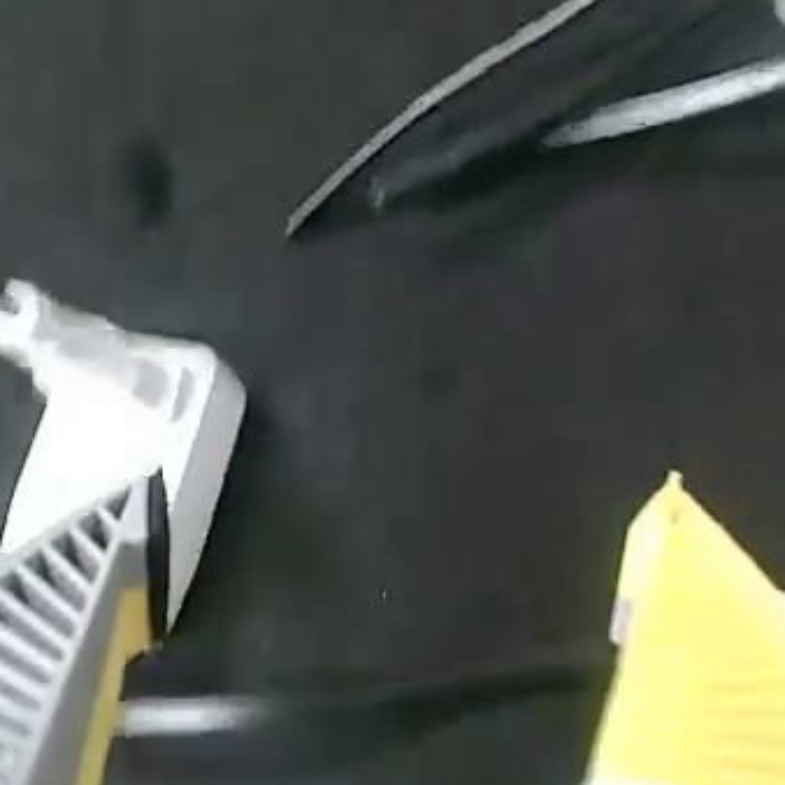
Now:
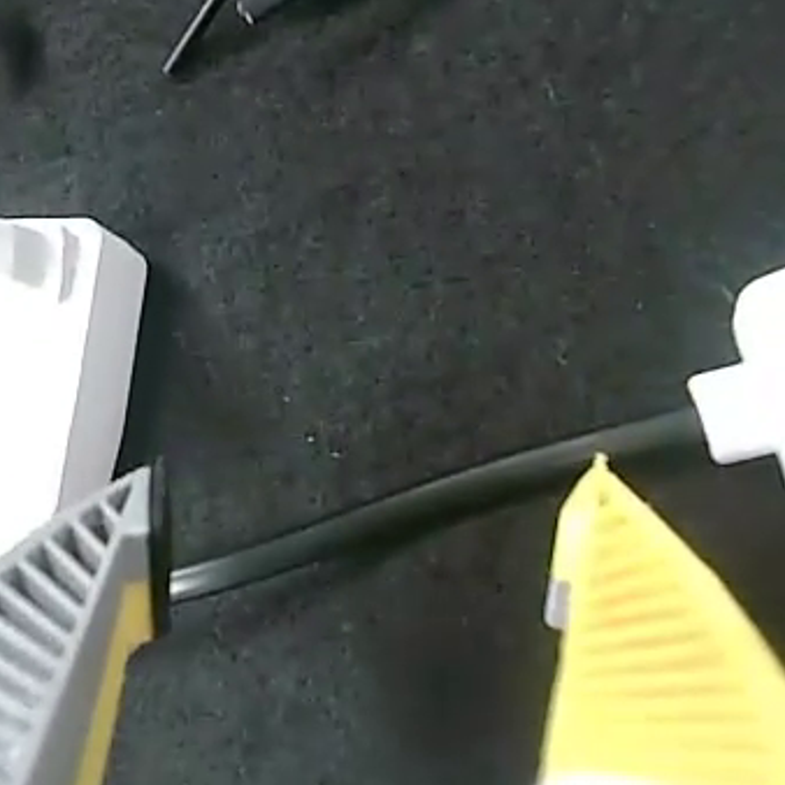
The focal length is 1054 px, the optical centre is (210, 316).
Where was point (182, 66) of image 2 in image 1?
[305, 228]
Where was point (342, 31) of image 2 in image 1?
[461, 224]
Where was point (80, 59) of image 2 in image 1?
[207, 207]
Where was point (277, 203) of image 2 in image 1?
[380, 367]
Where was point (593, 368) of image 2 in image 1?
hidden
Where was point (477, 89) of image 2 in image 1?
[582, 297]
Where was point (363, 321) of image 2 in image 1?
[450, 492]
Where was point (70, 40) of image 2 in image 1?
[201, 189]
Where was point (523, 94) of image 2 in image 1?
[626, 308]
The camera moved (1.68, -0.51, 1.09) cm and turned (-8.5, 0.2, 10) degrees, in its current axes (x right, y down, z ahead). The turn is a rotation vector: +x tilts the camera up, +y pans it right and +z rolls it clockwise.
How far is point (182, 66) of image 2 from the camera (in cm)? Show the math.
Same point in image 1: (305, 228)
Lens distortion: small
Without the rotation = (305, 228) rotated by (8.5, -0.2, -10) degrees = (273, 53)
Disparity in x = 273 - 182 = 91 px
Pixels from centre = 273 - 210 = 63 px
Depth = (focal length × move right - pixels from centre × move ahead) / disparity = (1054 × 1.68 - 63 × 1.09) / 91 = (1770.72 - 68.67) / 91 = 1702.05 / 91 = 18.7 cm
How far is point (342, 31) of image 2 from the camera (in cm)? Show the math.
Same point in image 1: (461, 224)
Lens distortion: small
Without the rotation = (461, 224) rotated by (8.5, -0.2, -10) degrees = (430, 21)
Disparity in x = 430 - 342 = 88 px
Pixels from centre = 430 - 210 = 220 px
Depth = (focal length × move right - pixels from centre × move ahead) / disparity = (1054 × 1.68 - 220 × 1.09) / 88 = (1770.72 - 239.8) / 88 = 1530.92 / 88 = 17.4 cm
